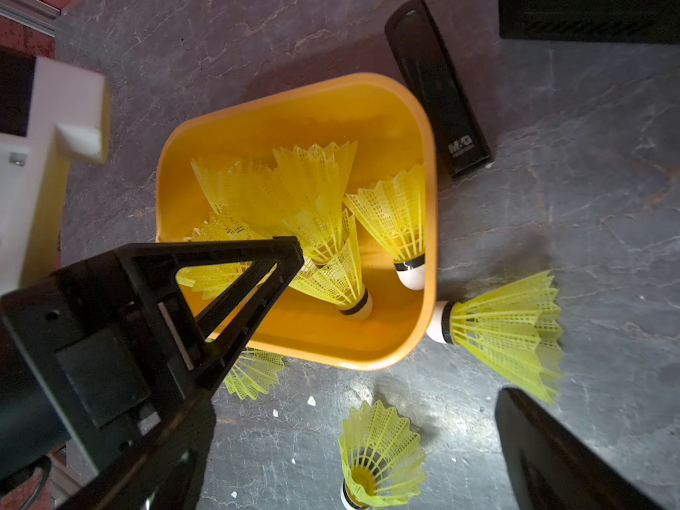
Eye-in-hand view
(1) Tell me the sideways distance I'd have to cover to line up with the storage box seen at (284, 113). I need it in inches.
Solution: left 2.0 in
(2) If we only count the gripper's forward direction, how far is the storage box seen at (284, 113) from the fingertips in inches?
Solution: 6.6 in
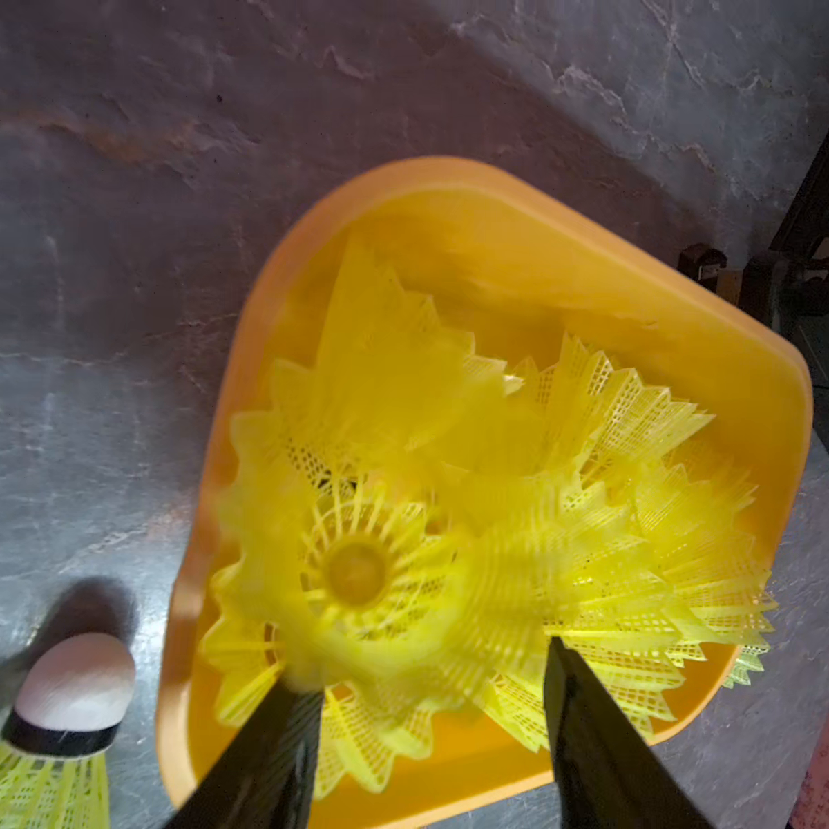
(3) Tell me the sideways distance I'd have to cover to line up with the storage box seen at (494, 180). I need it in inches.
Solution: right 0.5 in
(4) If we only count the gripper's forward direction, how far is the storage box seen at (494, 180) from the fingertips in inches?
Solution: 1.9 in
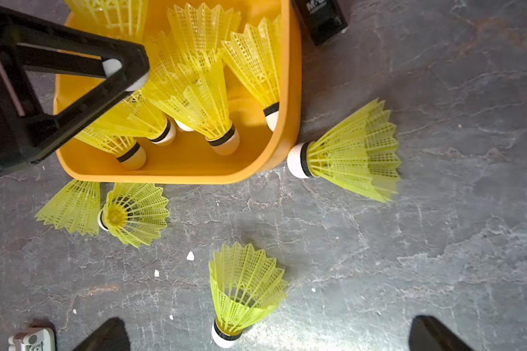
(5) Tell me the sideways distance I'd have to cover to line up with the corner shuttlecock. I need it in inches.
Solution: right 2.0 in
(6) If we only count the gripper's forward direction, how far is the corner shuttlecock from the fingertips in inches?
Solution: 4.3 in
